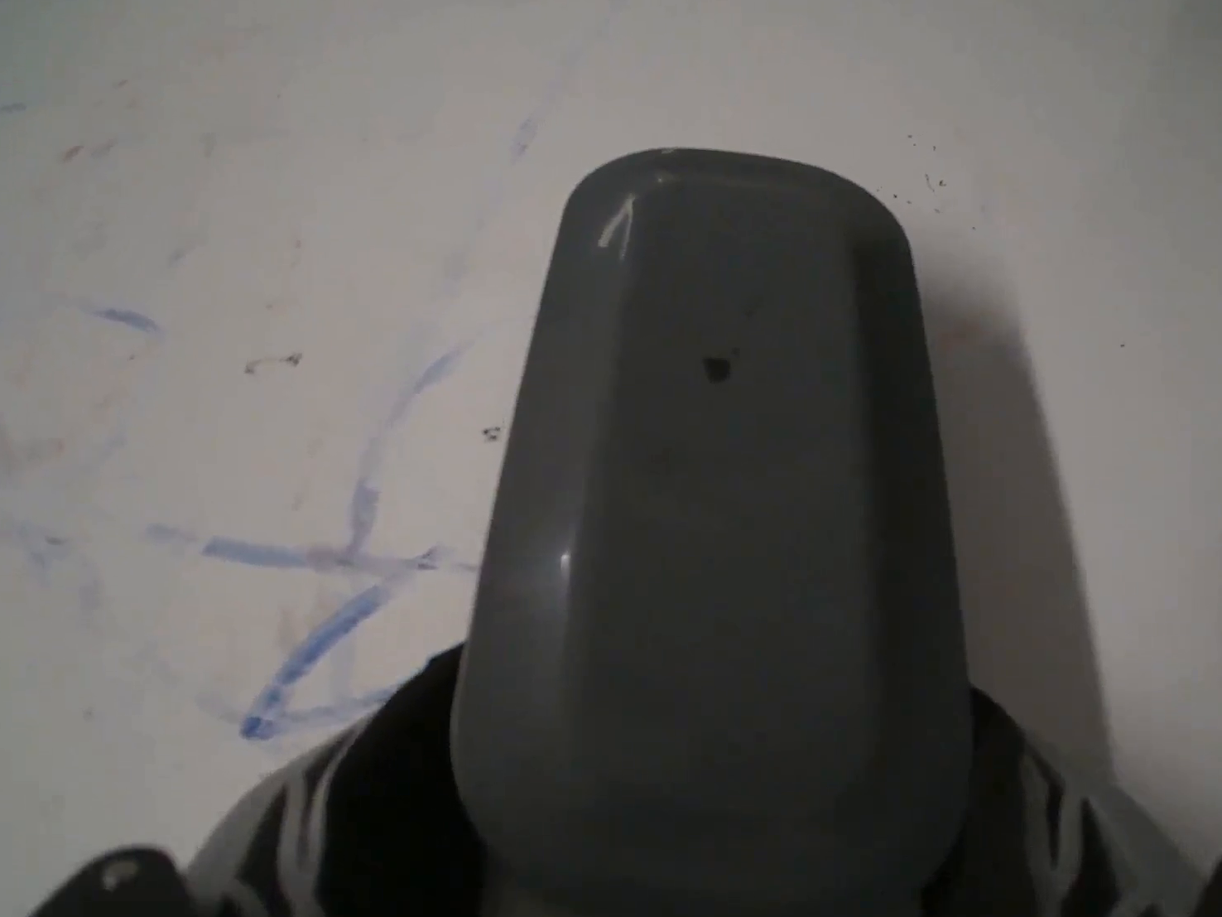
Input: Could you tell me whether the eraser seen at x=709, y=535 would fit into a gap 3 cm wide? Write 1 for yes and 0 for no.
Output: 0
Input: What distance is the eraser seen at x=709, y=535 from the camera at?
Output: 9.6 cm
